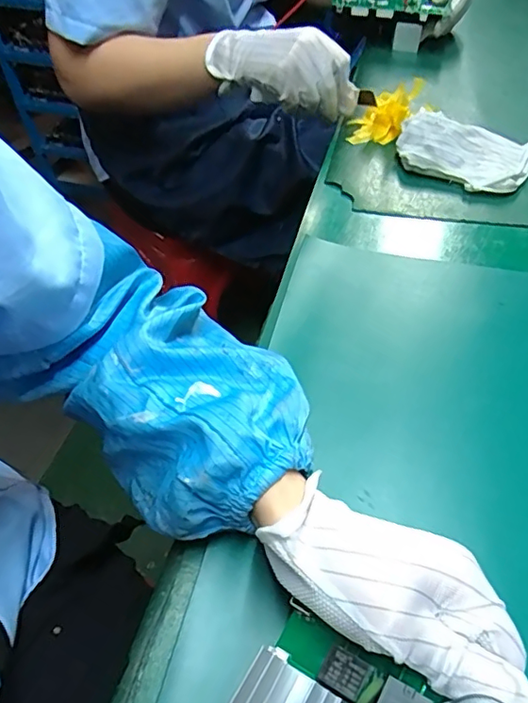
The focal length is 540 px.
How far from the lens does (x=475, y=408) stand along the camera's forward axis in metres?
0.367

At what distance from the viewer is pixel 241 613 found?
0.910 feet

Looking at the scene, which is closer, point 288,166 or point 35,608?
point 35,608

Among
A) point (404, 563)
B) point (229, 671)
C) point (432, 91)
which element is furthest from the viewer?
point (432, 91)

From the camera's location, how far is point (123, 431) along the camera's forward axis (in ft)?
0.963

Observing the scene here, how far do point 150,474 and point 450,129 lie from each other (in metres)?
0.451

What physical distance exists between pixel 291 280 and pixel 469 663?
29.8 centimetres

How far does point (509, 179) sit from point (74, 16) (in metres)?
0.468

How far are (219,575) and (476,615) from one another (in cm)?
13.5

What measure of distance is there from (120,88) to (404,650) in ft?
2.115

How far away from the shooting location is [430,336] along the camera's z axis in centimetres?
40.9

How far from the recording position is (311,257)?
455mm

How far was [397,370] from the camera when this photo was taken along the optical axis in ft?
1.315

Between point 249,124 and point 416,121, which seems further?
point 249,124

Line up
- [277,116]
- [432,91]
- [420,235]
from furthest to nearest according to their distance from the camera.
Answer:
[277,116]
[432,91]
[420,235]

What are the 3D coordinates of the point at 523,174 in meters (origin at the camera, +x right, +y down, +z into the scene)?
(0.261, -0.177, 0.522)

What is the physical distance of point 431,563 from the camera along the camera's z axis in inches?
8.84

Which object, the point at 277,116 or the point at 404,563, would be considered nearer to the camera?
the point at 404,563

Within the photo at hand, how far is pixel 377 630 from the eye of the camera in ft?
0.686

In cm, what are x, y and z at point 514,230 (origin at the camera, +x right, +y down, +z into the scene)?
(23.2, -11.2, 48.1)

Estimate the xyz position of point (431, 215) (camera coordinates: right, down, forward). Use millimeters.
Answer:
(160, -129, 502)

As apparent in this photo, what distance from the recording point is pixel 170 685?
0.844 feet
